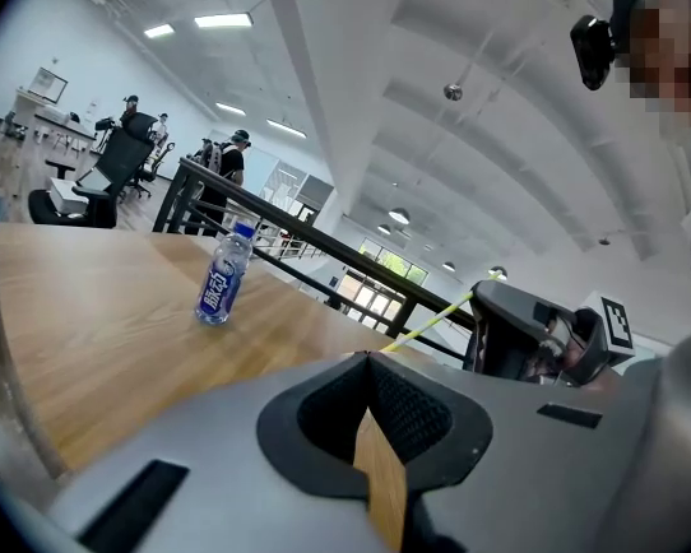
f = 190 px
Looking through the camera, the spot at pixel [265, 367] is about 34 cm away.
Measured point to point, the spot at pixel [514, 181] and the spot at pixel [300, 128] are 494 cm apart.
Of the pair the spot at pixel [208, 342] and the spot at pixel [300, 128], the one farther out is the spot at pixel [300, 128].
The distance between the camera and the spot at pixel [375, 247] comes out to 635 cm.
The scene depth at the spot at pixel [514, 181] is 262 cm.
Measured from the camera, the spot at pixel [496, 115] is 178 cm away.
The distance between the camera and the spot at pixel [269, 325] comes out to 47 cm.
